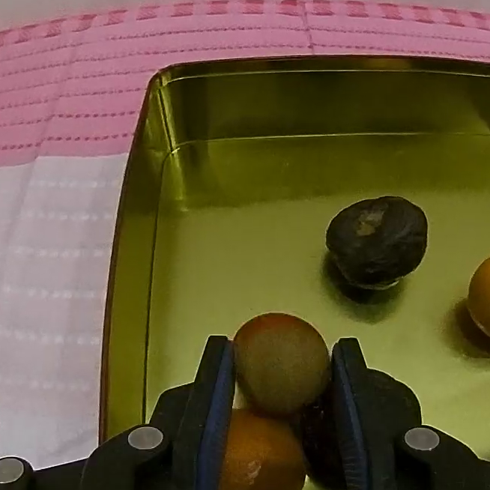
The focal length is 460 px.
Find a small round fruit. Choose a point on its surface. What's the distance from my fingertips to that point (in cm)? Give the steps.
Where the fingertips would meet: pixel (279, 350), depth ≈ 13.1 cm
Small round fruit: pixel (281, 360), depth ≈ 11.3 cm
Ahead = object depth - fingertip depth = 11.3 - 13.1 = -1.8 cm
Right of the fingertips ≈ 0.1 cm
Down from the fingertips ≈ -0.2 cm
Distance = √(ahead² + right² + down²) = √((-1.8)² + 0.1² + (-0.2)²) = 1.8 cm
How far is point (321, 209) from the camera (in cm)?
20.6
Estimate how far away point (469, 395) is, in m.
0.156
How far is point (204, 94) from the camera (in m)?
0.203
